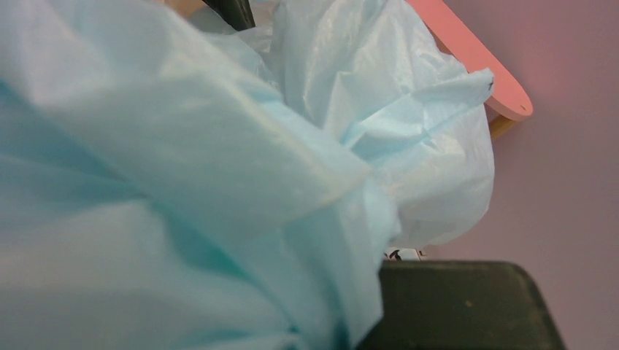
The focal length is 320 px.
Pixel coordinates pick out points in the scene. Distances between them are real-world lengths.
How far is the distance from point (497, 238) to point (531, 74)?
32.7 centimetres

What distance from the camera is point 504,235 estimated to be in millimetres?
629

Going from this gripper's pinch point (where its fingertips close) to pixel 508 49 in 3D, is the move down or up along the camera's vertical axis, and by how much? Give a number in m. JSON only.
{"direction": "up", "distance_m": 0.274}

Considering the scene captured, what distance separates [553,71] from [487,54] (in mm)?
118

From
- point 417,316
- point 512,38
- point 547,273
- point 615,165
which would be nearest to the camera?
point 417,316

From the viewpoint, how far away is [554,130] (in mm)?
565

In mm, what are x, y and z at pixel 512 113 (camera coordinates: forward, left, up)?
(519, -339, 101)

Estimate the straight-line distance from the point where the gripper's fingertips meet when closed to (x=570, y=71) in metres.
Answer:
0.648

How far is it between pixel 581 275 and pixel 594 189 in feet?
0.473

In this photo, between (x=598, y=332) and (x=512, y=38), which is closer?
(x=598, y=332)

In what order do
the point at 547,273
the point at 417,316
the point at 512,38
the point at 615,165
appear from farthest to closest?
the point at 512,38 → the point at 547,273 → the point at 615,165 → the point at 417,316

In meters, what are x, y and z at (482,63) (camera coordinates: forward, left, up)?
(0.579, -0.324, 0.206)

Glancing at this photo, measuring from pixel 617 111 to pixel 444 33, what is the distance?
0.977 ft

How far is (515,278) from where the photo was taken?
3.3cm

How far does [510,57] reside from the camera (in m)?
0.638

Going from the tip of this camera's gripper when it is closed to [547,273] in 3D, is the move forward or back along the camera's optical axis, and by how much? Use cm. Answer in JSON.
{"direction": "forward", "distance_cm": 41.1}

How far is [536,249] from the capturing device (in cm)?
57.7

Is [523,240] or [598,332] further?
[523,240]

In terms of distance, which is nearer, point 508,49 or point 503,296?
point 503,296

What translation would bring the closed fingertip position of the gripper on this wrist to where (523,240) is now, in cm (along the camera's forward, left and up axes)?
(44.9, -41.5, -10.9)

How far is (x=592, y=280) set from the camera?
19.91 inches

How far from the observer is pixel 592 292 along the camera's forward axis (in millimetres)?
505

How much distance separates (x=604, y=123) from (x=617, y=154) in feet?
0.181

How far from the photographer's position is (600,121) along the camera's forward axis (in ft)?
1.681

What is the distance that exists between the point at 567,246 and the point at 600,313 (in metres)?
0.107

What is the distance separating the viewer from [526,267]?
589mm

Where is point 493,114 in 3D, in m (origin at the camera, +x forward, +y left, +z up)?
(0.575, -0.341, 0.111)
